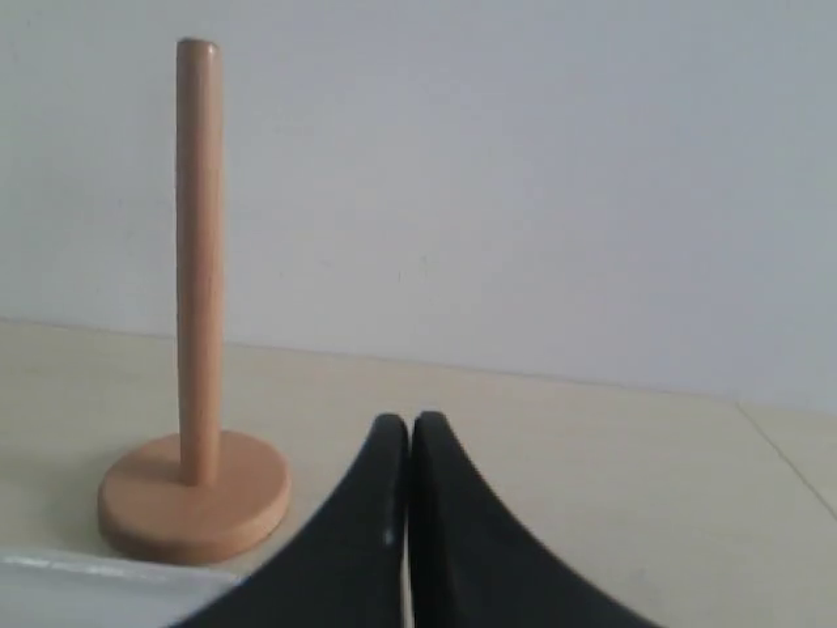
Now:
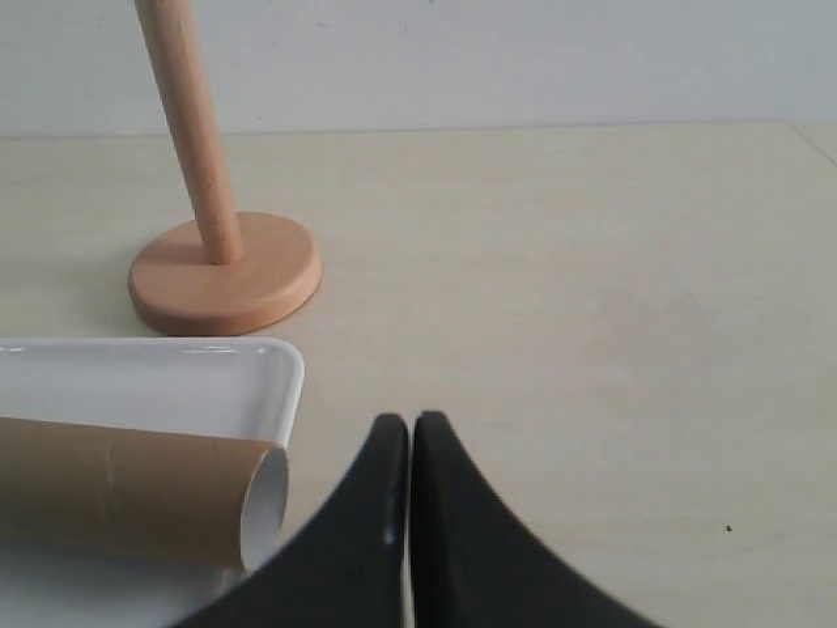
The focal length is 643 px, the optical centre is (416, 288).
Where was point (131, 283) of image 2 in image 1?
[102, 496]
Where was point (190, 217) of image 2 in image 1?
[173, 431]
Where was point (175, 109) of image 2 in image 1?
[188, 344]
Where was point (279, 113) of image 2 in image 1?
[272, 332]
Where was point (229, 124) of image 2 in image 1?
[224, 336]
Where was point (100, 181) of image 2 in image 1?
[90, 379]
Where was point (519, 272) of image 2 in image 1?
hidden
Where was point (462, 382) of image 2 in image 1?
out of view
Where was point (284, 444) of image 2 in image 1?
out of view
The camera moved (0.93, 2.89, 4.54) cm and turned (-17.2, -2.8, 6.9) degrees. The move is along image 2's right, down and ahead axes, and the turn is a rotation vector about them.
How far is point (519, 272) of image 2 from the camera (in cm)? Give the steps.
Same point in image 1: hidden, so can't triangulate
Depth by eye ≈ 44.7 cm
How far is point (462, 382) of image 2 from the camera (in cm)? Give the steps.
Same point in image 1: out of view, so can't triangulate
Depth by eye ≈ 36.2 cm
